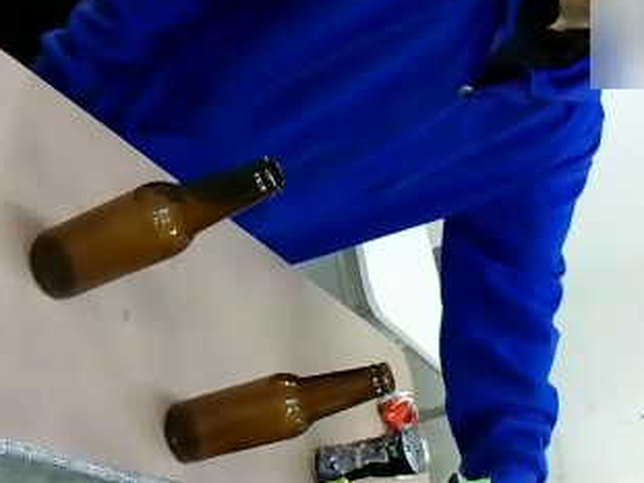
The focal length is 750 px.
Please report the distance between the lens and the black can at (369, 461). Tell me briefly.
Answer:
Roughly 81.0 cm from the viewpoint.
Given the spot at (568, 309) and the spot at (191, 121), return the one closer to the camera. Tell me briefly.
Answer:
The spot at (191, 121) sits closer.
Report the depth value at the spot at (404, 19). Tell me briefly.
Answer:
Somewhere near 67.4 cm.
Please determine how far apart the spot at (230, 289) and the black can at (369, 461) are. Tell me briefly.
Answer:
About 24.6 cm.
